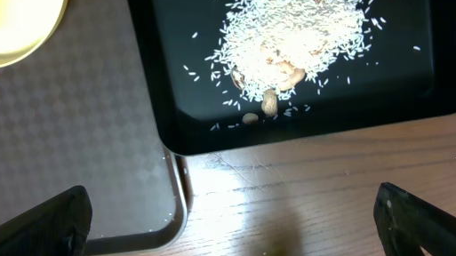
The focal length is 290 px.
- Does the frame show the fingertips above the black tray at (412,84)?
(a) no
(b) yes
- (a)
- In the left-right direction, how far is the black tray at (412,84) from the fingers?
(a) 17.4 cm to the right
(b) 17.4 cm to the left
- (a)
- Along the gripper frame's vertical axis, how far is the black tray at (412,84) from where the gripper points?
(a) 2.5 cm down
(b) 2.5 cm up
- (a)
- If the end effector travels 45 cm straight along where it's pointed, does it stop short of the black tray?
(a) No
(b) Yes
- (a)
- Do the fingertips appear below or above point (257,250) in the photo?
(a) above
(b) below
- (a)
